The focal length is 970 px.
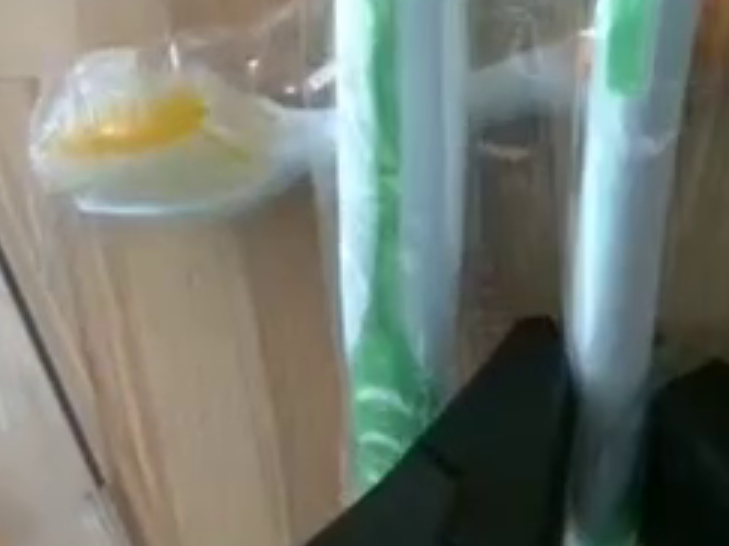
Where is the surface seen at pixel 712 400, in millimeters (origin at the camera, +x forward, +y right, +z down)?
(82, 31, 11)

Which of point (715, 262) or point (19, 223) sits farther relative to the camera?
point (19, 223)

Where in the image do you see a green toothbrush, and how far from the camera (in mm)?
(622, 58), 80 mm

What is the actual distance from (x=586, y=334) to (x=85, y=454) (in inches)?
3.67

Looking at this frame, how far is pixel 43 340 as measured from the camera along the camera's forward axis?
0.151 m

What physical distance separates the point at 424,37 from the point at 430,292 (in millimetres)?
26

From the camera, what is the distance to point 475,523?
0.212ft

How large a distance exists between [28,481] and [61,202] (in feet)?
0.153

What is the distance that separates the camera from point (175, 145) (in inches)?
4.46

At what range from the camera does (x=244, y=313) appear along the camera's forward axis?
0.131 metres

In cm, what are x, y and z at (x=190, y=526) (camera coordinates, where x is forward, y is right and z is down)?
(15.1, -2.5, 3.7)

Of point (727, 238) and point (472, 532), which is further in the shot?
point (727, 238)

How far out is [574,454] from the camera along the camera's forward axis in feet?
0.302

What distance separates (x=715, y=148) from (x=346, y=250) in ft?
0.128

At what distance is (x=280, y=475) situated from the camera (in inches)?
5.47

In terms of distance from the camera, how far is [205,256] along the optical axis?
0.131m

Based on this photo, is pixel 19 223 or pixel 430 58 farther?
pixel 19 223

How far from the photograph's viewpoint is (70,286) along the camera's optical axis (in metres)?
0.145
